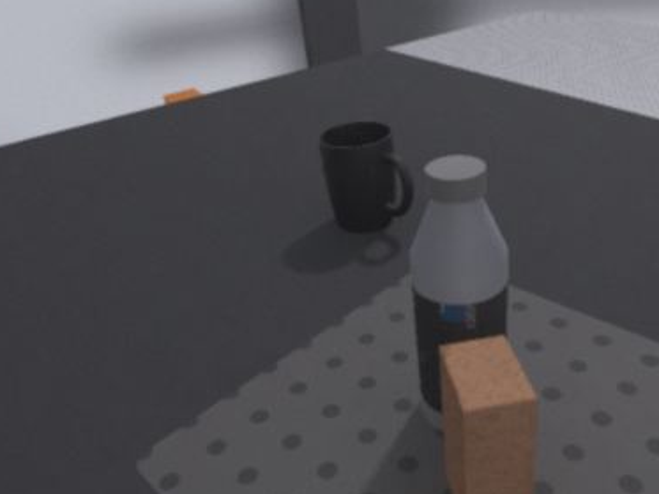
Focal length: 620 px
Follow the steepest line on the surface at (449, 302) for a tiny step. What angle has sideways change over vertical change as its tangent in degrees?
~0 degrees
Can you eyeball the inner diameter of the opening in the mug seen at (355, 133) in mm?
~67 mm
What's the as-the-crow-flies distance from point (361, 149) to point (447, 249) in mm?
~255 mm
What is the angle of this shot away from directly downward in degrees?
~60 degrees
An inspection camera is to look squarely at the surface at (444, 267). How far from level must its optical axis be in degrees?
~22 degrees
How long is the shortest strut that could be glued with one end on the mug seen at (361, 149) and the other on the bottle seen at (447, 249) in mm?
~189 mm
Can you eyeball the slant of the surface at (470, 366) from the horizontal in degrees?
~0 degrees
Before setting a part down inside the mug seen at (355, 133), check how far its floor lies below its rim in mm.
~85 mm
